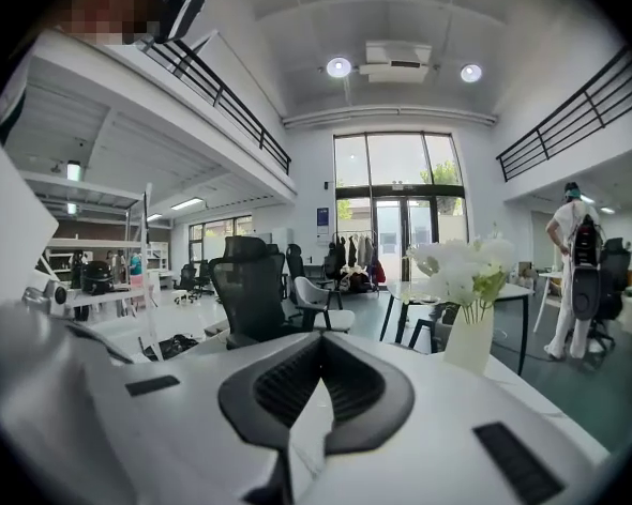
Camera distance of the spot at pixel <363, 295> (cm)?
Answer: 363.0
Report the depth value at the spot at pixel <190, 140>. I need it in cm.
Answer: 141.8
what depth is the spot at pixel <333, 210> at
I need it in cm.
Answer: 395.2
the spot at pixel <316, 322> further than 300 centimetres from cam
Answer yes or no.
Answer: No.
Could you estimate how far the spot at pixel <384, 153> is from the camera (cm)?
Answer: 383.0
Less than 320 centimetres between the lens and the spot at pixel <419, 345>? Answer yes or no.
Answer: Yes.
